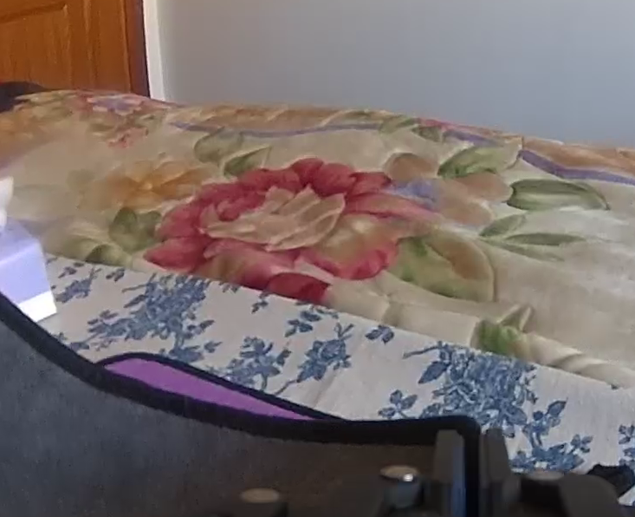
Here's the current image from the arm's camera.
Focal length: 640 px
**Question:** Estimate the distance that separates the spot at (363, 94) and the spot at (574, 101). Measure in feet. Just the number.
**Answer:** 1.7

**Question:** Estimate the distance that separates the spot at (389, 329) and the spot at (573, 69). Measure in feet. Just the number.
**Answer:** 3.6

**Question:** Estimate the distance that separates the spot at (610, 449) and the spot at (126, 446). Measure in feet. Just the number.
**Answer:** 0.7

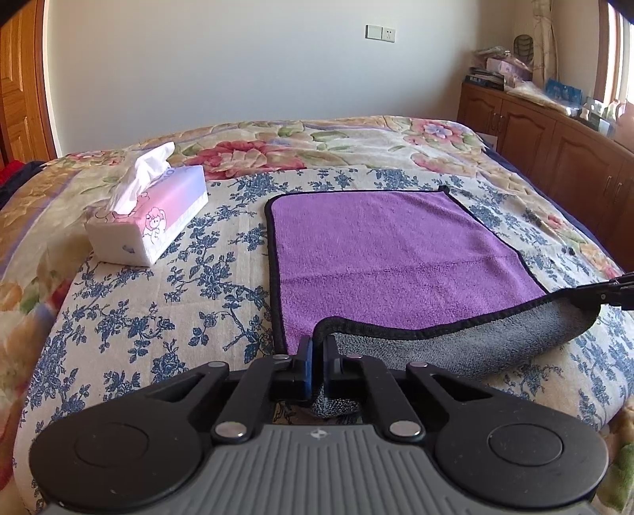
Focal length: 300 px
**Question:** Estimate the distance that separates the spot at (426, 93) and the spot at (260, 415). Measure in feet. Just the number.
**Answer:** 5.7

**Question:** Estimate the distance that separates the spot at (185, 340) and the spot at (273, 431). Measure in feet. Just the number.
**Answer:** 0.5

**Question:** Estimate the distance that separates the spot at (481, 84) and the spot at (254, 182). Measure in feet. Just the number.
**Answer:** 5.0

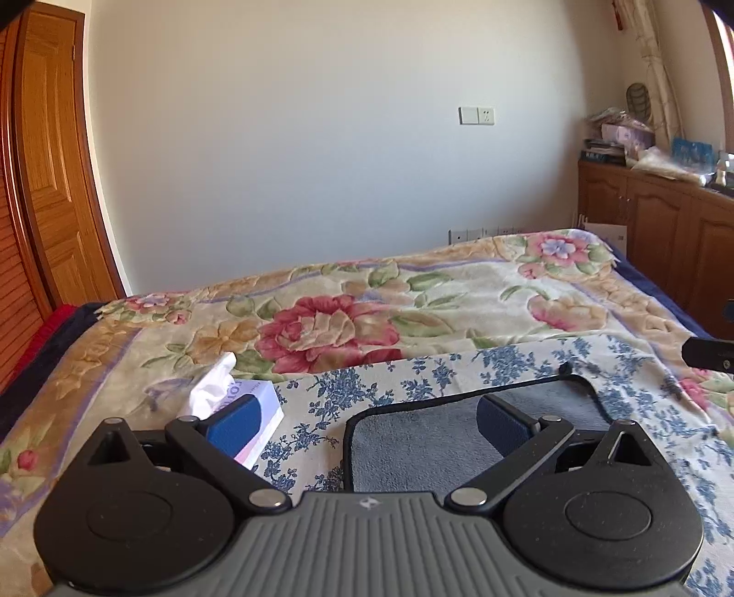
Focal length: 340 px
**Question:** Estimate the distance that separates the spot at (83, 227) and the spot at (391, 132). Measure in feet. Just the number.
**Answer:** 4.7

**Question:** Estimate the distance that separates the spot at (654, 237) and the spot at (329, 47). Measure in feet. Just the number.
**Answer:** 4.8

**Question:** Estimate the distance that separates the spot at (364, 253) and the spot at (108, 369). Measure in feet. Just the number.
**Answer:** 3.9

